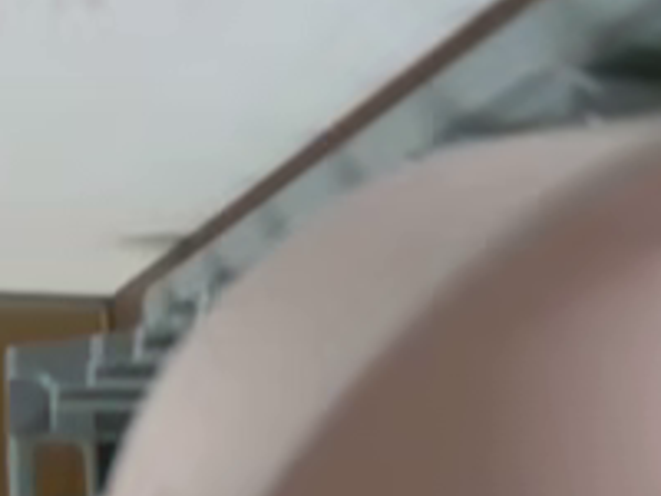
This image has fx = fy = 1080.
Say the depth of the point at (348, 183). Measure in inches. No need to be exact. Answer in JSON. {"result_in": 15}
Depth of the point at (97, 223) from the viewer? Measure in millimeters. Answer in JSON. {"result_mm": 528}
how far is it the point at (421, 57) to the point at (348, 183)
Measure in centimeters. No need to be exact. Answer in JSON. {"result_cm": 6}
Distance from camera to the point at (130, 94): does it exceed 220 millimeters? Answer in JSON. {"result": true}
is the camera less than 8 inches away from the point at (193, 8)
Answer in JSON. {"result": false}
